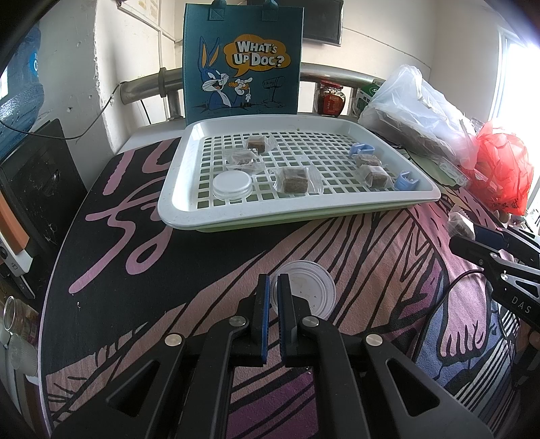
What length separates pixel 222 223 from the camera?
0.142 m

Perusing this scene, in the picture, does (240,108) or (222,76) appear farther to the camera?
(240,108)

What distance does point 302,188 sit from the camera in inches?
7.80

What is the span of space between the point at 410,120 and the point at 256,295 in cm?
51.0

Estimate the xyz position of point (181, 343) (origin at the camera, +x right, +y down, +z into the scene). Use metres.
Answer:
(-0.033, 0.044, 0.064)

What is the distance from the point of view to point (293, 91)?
394mm

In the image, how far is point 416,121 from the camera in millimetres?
360

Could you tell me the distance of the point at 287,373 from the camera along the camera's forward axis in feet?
0.334

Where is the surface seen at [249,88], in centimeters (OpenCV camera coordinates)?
(-4.8, -29.8, 37.6)

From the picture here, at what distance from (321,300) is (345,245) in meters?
0.070

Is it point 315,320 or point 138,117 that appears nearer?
point 315,320

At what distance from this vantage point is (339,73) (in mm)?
466

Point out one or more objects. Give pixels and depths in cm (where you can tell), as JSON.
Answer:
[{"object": "white grid tray", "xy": [176, 209], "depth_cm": 14.5}, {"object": "black speaker", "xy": [34, 189]}, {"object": "clear round plastic lid", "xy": [309, 292]}, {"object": "round white lid", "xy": [232, 184], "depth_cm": 19.2}]

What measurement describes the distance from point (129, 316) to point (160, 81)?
1.602 feet

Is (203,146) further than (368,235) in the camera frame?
Yes

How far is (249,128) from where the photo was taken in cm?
32.3

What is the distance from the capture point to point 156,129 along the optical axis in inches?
15.17

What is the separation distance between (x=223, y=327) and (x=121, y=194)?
0.235m
